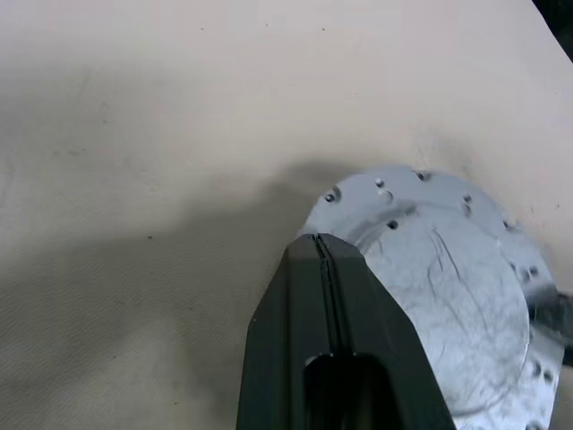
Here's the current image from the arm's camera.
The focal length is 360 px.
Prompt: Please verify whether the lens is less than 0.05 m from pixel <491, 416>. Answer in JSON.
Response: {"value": false}

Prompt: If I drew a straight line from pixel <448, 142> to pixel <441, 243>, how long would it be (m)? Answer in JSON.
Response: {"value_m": 0.122}

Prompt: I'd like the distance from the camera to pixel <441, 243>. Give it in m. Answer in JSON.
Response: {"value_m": 0.106}

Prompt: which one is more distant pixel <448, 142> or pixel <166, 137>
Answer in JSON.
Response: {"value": "pixel <448, 142>"}

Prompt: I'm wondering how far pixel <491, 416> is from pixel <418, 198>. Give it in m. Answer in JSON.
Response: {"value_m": 0.066}

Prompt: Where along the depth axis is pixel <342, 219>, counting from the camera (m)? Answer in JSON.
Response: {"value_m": 0.109}

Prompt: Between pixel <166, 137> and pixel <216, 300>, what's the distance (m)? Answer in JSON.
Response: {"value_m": 0.061}

